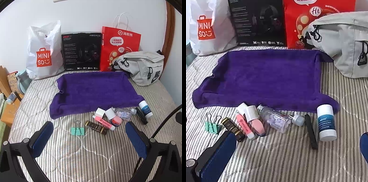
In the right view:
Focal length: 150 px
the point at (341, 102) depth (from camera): 34.3 centimeters.
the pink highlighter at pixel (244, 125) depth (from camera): 33.1 centimeters.
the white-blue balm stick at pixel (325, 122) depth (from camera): 28.0 centimeters.
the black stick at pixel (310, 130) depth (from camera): 29.2 centimeters.
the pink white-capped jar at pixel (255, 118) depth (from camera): 30.9 centimeters.
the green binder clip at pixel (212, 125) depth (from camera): 33.8 centimeters.
